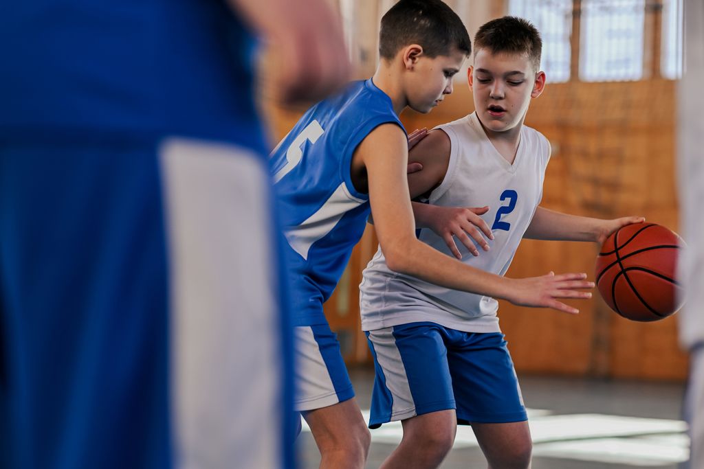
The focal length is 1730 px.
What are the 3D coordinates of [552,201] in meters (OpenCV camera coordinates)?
(2.30, -0.38, 19.87)

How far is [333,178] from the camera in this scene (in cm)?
509

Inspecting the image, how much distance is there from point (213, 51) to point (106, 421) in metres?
0.44

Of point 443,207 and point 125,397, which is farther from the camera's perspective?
point 443,207

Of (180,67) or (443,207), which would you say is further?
(443,207)

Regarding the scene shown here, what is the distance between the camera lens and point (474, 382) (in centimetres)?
591

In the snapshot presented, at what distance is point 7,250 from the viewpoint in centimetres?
182

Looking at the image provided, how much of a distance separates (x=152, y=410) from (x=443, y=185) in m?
4.25

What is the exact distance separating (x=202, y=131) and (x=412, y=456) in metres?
3.55

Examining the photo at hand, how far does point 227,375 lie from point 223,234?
6.2 inches

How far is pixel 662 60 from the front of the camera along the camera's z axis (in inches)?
756

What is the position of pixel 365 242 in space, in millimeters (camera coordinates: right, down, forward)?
(156, 88, 20078)

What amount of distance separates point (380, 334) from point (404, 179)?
1.46 metres

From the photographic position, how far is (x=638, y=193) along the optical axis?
19.4 meters

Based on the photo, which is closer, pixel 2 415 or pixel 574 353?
pixel 2 415

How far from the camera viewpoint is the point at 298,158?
17.6ft

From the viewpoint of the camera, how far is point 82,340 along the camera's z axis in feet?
6.01

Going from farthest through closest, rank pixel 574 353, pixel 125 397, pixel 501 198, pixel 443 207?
pixel 574 353 → pixel 501 198 → pixel 443 207 → pixel 125 397

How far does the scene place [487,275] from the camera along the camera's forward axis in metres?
4.05

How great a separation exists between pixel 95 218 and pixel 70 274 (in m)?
0.06

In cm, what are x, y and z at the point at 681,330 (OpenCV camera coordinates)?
(49, 14, 258)

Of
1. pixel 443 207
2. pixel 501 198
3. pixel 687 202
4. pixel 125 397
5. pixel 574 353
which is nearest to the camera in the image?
pixel 125 397

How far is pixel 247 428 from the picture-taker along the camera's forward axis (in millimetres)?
1931
